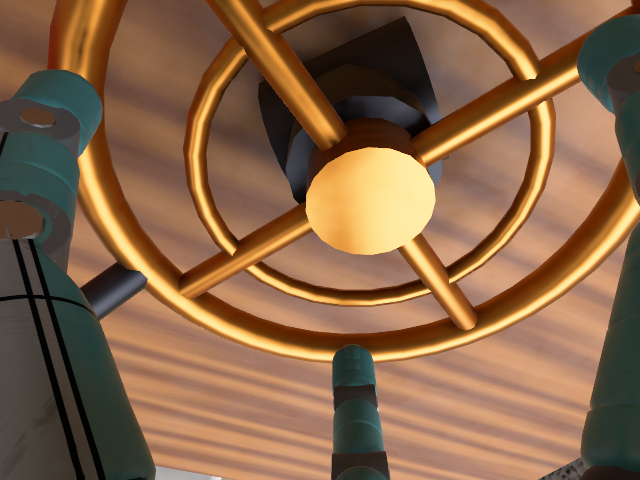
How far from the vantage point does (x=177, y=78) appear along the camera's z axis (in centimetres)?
18.9

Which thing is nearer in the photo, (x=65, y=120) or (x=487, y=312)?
(x=65, y=120)

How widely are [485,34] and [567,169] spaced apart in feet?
0.429

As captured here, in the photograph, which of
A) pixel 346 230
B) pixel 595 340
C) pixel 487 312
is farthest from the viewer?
pixel 595 340

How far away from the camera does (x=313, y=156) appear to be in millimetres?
148

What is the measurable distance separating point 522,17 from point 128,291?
19.8 centimetres

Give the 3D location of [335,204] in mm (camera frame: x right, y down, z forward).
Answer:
(5, -12, 142)

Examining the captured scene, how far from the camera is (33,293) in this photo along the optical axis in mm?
60

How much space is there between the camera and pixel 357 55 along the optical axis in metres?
0.169

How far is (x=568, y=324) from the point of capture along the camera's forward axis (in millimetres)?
298

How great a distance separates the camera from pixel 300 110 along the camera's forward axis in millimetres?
131

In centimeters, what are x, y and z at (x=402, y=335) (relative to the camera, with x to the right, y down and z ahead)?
(4.1, 4.8, 21.0)

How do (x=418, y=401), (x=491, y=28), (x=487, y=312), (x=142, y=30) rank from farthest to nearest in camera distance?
(x=418, y=401)
(x=487, y=312)
(x=142, y=30)
(x=491, y=28)

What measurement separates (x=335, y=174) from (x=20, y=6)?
151 mm

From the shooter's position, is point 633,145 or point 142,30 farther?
point 142,30

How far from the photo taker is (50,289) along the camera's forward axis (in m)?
0.062

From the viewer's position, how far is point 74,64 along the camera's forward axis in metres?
0.120

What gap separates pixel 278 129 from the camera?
175mm

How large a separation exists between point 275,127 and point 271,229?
0.146 feet

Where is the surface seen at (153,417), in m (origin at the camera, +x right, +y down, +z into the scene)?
(-0.151, 0.161, 0.379)

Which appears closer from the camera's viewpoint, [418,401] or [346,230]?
[346,230]

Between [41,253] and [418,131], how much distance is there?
0.122m

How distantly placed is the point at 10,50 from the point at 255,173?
0.384 ft
